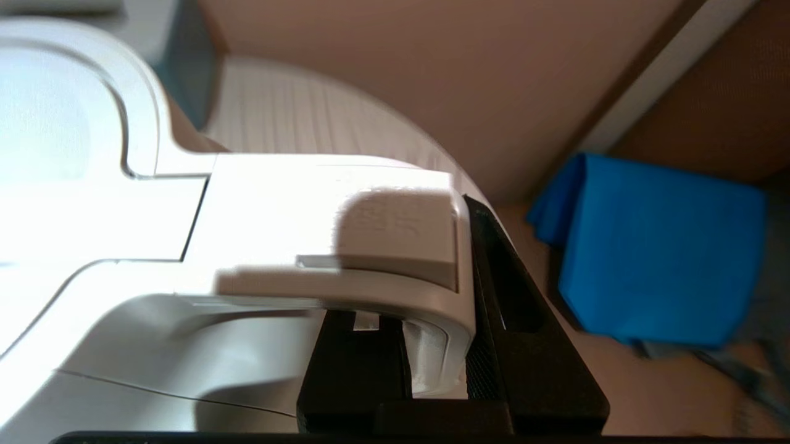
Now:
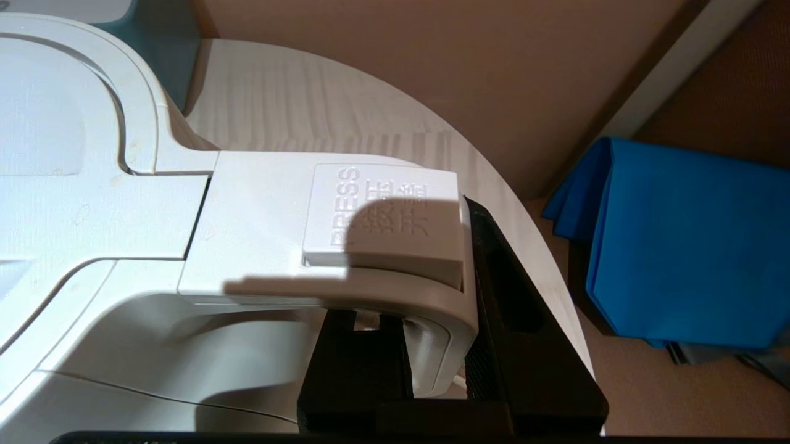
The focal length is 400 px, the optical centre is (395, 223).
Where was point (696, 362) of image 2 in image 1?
[657, 357]
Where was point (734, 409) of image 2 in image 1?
[689, 400]
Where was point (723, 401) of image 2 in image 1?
[680, 393]
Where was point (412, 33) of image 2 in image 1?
[407, 56]
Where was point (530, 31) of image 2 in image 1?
[514, 56]
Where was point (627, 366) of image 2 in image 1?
[596, 361]
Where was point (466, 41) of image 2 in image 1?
[456, 64]
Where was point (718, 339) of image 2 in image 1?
[677, 337]
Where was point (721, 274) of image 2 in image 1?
[681, 278]
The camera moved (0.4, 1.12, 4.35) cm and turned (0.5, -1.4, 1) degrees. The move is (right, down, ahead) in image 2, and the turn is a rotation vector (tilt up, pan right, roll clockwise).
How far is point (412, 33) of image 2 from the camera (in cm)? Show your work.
In image 1: (407, 56)
Lens distortion: small
With the camera's turn undone = (407, 56) rotated by (-0.5, 1.4, -1) degrees = (414, 60)
Disparity in y = 60 - 33 = 27 px
Pixels from centre = 60 - 223 = -163 px
Depth = (focal length * move down - pixels from centre * move ahead) / disparity = (400 * 1.12 - (-163) * 4.35) / 27 = (448 - (-709.05)) / 27 = 1157.05 / 27 = 42.9 cm
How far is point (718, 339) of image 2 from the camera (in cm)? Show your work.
In image 1: (677, 337)
Lens distortion: small
With the camera's turn undone = (677, 337) rotated by (-0.5, 1.4, -1) degrees = (695, 338)
Disparity in x = 695 - 718 = -23 px
Pixels from centre = 695 - 395 = 300 px
Depth = (focal length * move right - pixels from centre * move ahead) / disparity = (400 * 0.4 - 300 * 4.35) / (-23) = (160 - 1305) / (-23) = -1145 / (-23) = 49.8 cm
